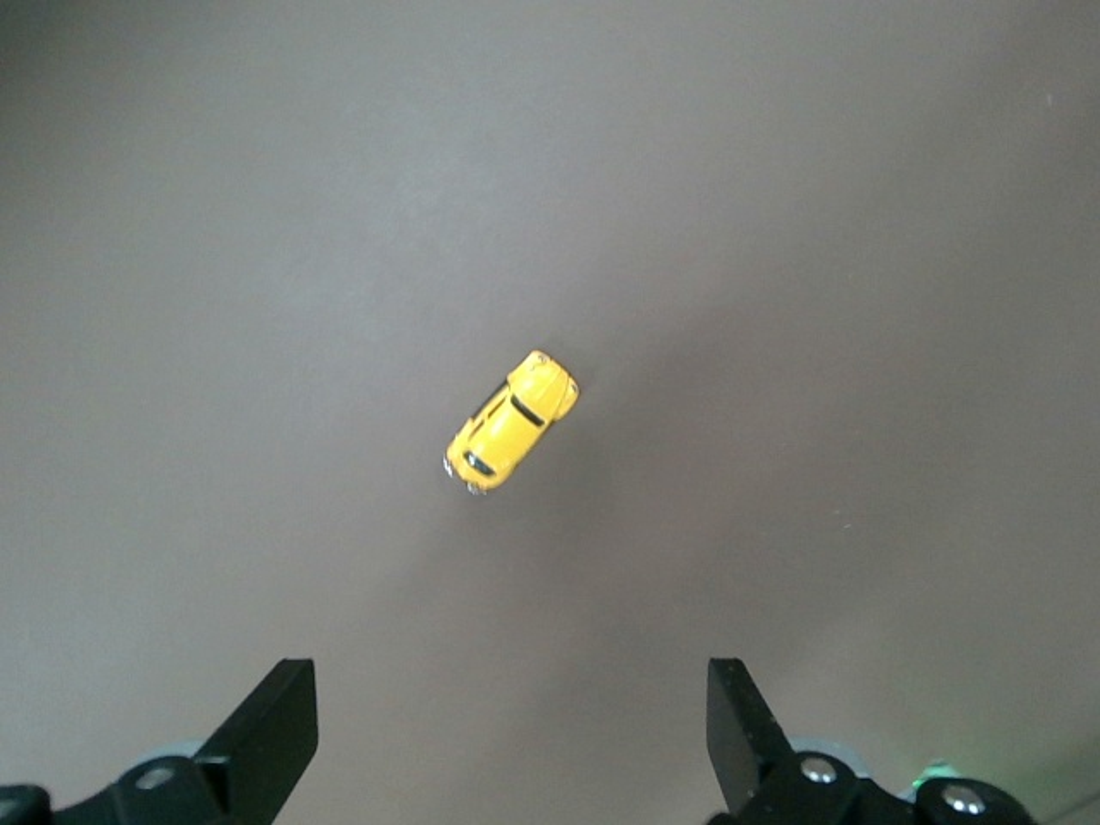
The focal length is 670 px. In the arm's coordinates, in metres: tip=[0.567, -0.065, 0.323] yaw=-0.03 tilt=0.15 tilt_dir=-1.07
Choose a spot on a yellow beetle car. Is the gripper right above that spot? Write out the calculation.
Yellow beetle car: pixel (537, 396)
Going straight down, the gripper lands at: (505, 416)
Error right in the image: about 0.022 m
Error up in the image: about 0.012 m
Image right, in the arm's axes = (cos(yaw), sin(yaw)) = (cos(-0.03), sin(-0.03)) = (1.000, -0.030)
Image up, in the arm's axes = (-sin(yaw), cos(yaw)) = (0.030, 1.000)
Move = error right * image right + error up * image up = 0.022 * (1.000, -0.030) + 0.012 * (0.030, 1.000) = (0.022, 0.011) m
Target = tip + move = (0.567, -0.065) + (0.022, 0.011) = (0.589, -0.054) m
Length of the move = sqrt(0.022^2 + 0.011^2) = 0.025 m
Lined up (within 0.02 m)? 0.025 >= 0.02, so no
